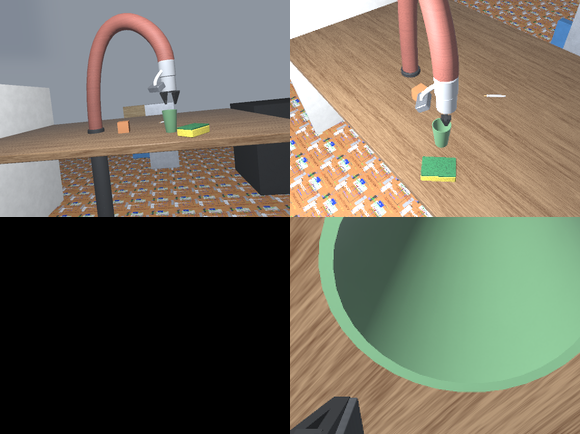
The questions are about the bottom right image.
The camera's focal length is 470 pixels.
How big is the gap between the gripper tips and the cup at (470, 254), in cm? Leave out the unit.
8.3
